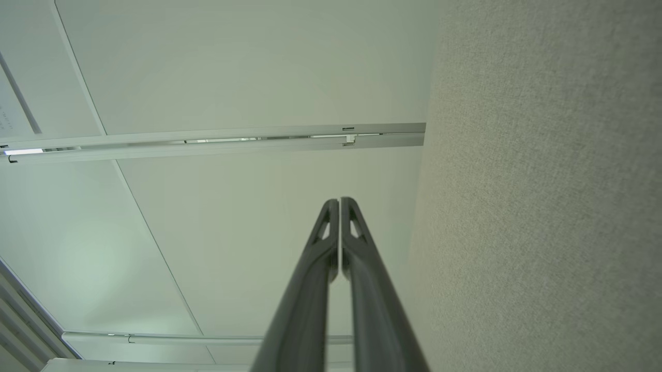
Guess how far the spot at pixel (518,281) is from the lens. 6.8 inches
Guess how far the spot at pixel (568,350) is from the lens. 5.5 inches
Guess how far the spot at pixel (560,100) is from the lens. 5.4 inches
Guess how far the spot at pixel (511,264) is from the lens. 7.1 inches
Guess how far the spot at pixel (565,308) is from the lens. 5.5 inches
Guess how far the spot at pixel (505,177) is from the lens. 7.2 inches
